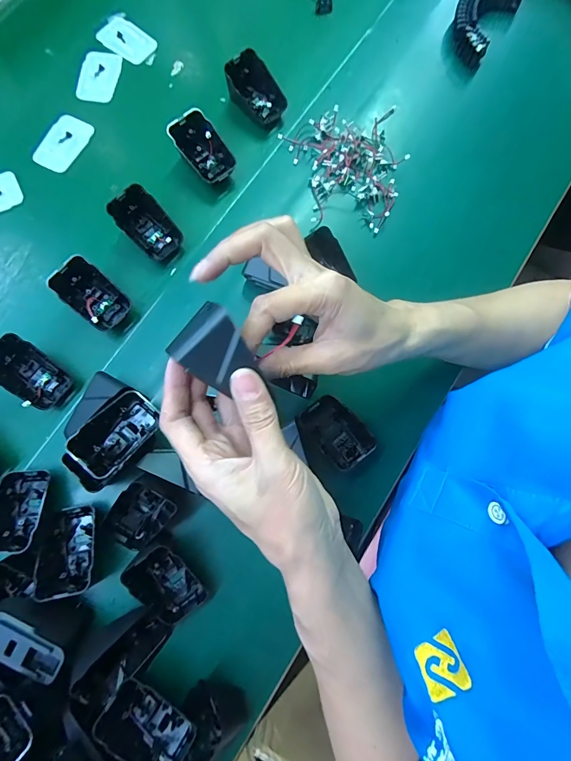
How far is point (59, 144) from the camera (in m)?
0.420
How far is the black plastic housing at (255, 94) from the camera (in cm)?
41.3
